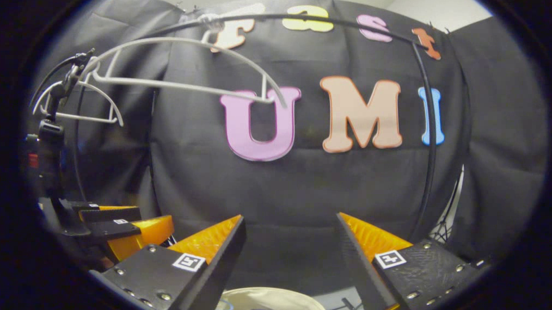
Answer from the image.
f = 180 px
Query: Please tell me the depth of point x=196, y=228 as seen from the camera.
1) 1357 millimetres
2) 624 millimetres
Result: 2) 624 millimetres
Query: does the rail at x=320, y=17 exceed 160 millimetres in distance from the camera
1) Yes
2) No
Result: 1) Yes
Query: what depth is point x=319, y=246 at
1) 893 millimetres
2) 1957 millimetres
3) 603 millimetres
4) 1322 millimetres
Result: 3) 603 millimetres
Query: Please tell me the depth of point x=169, y=123 as seen from the camera.
1) 1228 millimetres
2) 585 millimetres
Result: 2) 585 millimetres
